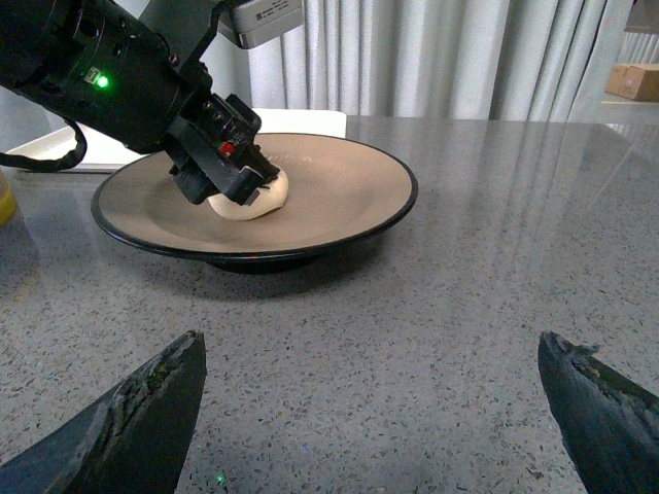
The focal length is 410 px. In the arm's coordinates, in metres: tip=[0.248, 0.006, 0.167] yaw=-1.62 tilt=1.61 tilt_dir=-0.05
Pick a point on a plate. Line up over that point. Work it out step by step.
Plate: at (351, 190)
Spot straight below the gripper: below the image
Offset right in the image ≈ 0.008 m
Offset up in the image ≈ 0.239 m
Image right, in the arm's axes = (cos(yaw), sin(yaw)) = (cos(-1.62), sin(-1.62)) = (-0.049, -0.999)
Image up, in the arm's axes = (-sin(yaw), cos(yaw)) = (0.999, -0.049)
Move = offset right * image right + offset up * image up = 0.008 * (-0.049, -0.999) + 0.239 * (0.999, -0.049) = (0.238, -0.020) m
Goal = tip + move = (0.248, 0.006) + (0.238, -0.020) = (0.486, -0.014) m
Length of the move = sqrt(0.238^2 + (-0.020)^2) = 0.239 m
Lined up before moving (within 0.02 m)? 0.239 >= 0.02, so no
